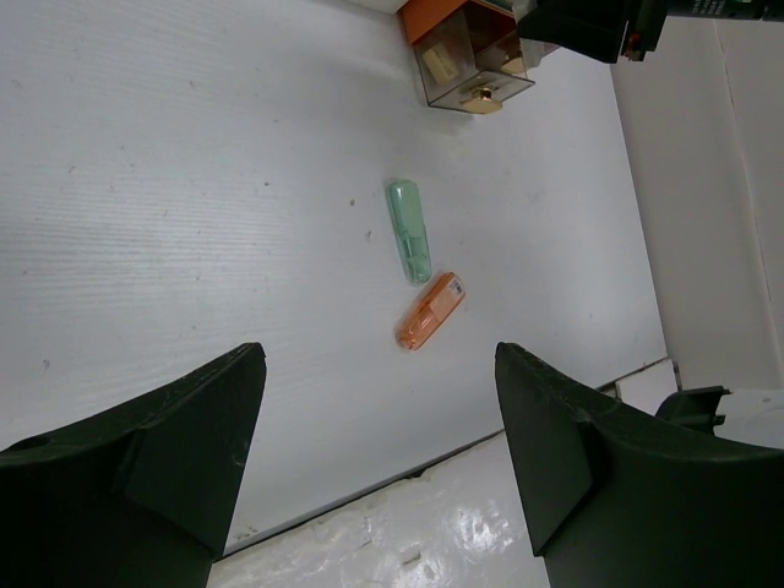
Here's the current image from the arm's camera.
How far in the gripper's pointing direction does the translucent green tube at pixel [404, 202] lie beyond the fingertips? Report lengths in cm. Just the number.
22.5

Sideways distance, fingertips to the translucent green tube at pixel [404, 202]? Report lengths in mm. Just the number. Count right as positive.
14

